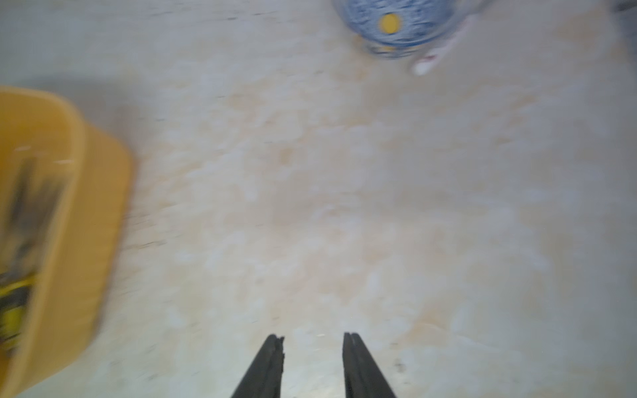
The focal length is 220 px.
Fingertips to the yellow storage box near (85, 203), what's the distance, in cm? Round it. It measures 22 cm.
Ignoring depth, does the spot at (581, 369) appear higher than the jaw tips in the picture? No.
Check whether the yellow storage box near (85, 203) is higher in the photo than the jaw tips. Yes.
